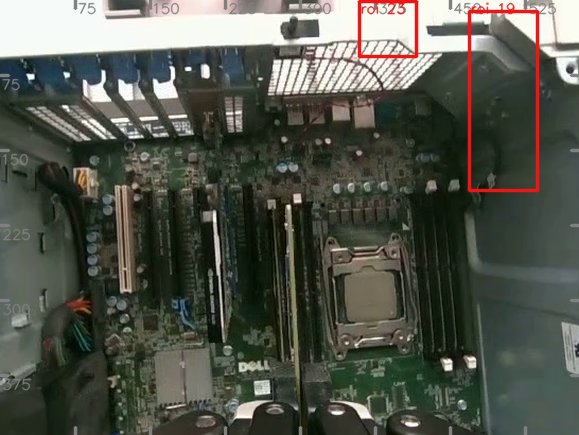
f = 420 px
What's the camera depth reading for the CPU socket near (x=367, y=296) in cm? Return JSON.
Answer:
{"answer_cm": 35.2}
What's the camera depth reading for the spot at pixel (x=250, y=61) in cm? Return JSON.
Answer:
{"answer_cm": 24.5}
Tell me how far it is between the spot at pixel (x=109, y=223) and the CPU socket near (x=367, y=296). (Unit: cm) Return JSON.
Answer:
{"answer_cm": 22.0}
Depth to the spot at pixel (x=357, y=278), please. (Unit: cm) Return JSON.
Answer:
{"answer_cm": 35.3}
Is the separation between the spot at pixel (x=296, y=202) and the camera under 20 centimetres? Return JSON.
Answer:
{"answer": false}
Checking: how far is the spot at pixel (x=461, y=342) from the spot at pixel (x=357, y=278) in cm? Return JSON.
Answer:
{"answer_cm": 10.7}
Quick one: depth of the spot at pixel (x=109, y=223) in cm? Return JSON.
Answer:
{"answer_cm": 33.4}
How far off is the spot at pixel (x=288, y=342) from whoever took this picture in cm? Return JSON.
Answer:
{"answer_cm": 34.5}
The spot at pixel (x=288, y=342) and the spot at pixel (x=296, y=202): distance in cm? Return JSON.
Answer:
{"answer_cm": 11.5}
